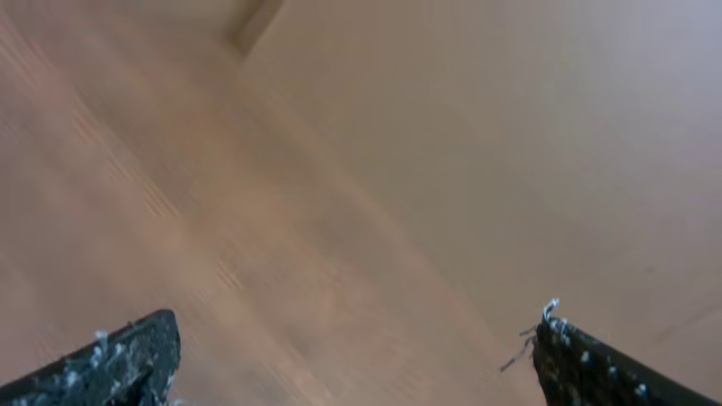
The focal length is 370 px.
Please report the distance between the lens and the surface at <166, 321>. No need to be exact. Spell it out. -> Nine centimetres
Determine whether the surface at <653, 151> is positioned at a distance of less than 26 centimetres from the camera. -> No
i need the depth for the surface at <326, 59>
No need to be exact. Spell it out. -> Sixty-four centimetres
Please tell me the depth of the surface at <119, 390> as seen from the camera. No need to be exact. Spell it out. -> Seven centimetres
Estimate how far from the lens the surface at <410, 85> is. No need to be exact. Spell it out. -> Sixty centimetres
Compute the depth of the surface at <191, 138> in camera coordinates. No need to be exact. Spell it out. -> Forty-two centimetres
